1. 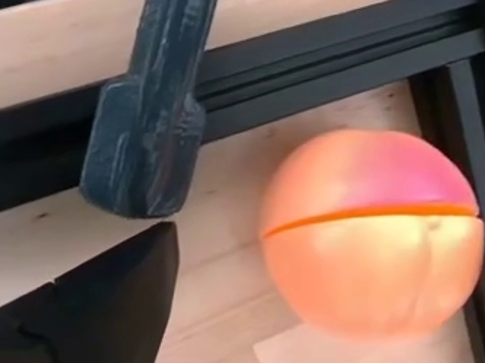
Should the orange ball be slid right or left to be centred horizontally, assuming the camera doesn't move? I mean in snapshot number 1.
left

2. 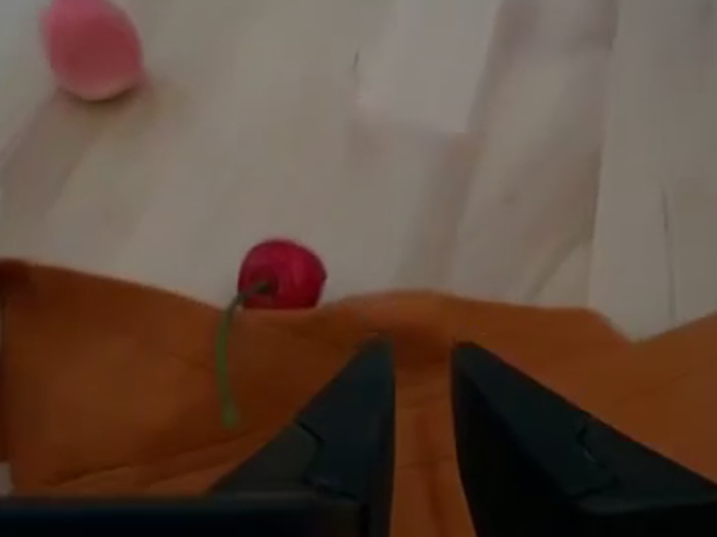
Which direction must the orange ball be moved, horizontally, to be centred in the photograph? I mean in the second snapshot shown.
right

